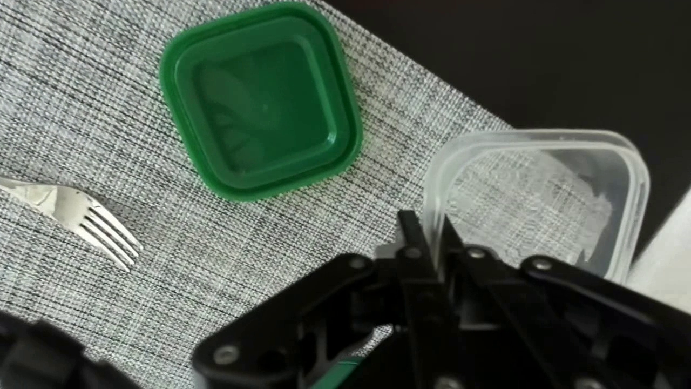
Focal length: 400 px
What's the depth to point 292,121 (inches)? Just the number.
8.3
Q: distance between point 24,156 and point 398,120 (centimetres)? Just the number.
19.6
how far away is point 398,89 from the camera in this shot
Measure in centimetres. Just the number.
21.7
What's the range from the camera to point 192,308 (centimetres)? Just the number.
23.9
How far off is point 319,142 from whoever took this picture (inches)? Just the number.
8.5
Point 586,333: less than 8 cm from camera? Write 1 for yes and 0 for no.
0
